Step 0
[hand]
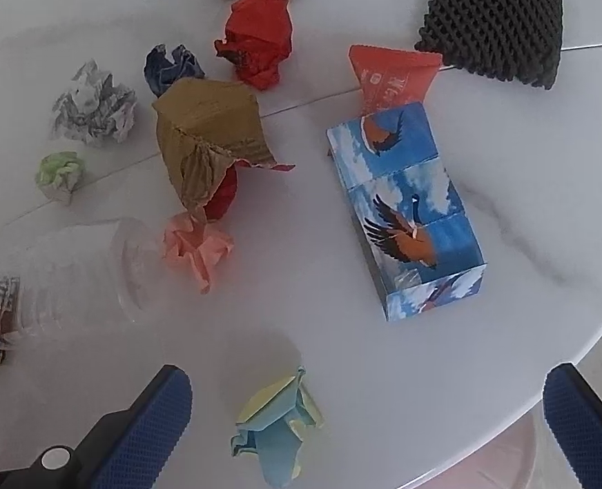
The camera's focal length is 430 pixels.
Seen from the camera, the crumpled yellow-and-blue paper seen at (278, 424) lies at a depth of 18 cm.
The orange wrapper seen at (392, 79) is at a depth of 23 cm.
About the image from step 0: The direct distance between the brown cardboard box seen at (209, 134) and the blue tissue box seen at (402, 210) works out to 11 cm.
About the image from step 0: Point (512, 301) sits 20 cm from the camera.
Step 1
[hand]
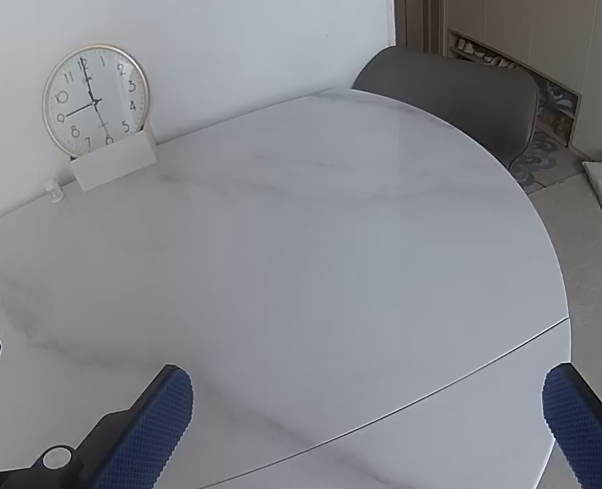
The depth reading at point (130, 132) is 87 cm.
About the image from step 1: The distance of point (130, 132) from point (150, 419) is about 90 cm.
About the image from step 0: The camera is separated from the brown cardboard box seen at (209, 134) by 21 cm.
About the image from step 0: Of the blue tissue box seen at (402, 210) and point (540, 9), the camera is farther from point (540, 9).
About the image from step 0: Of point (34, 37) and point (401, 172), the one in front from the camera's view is point (401, 172).
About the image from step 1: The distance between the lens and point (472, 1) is 213 cm.
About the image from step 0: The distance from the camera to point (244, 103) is 23 cm.
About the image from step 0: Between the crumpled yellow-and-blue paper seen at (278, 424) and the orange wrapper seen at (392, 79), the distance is 19 cm.
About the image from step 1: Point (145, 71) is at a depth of 84 cm.
